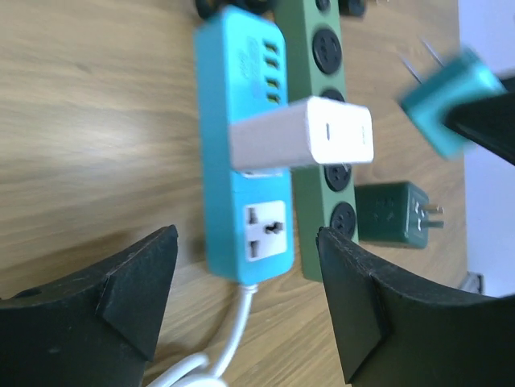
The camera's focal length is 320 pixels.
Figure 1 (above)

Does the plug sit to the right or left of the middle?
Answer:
right
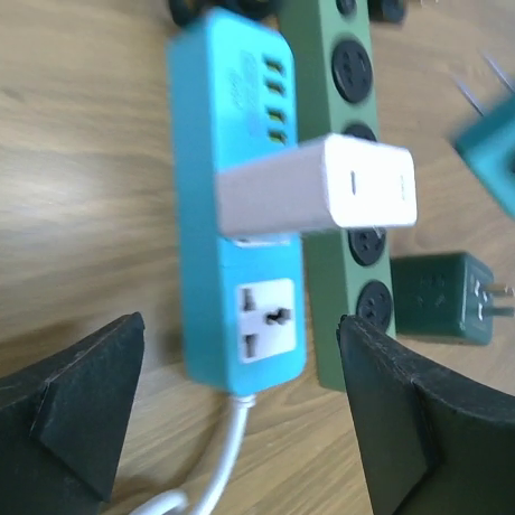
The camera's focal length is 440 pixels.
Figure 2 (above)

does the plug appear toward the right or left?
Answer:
right
